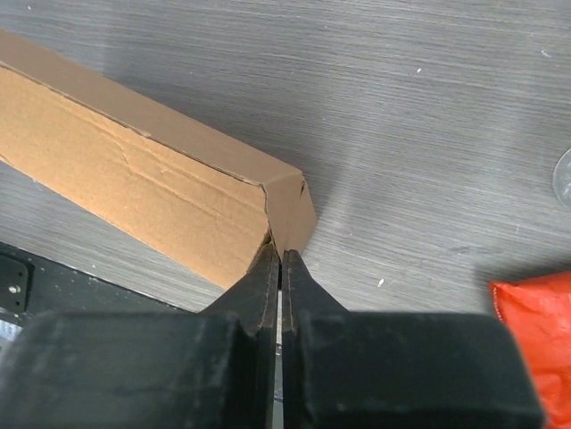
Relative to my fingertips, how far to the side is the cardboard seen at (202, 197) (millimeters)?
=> Just about 37 mm to the left.
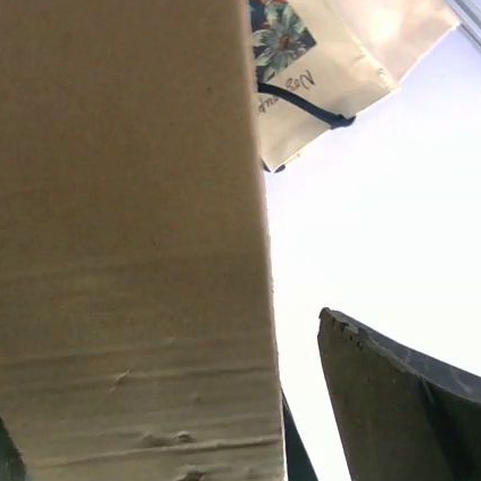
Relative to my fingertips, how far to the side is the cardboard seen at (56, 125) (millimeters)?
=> Just about 17 mm to the left.
